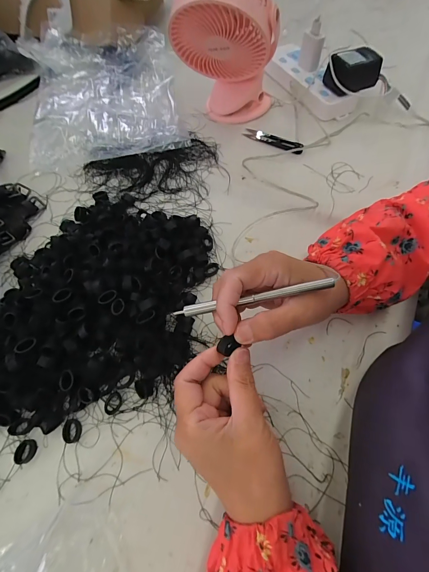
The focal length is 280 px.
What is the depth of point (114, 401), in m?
0.286
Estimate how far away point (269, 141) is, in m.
0.442
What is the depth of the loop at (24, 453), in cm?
26.9
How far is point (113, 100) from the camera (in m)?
0.473
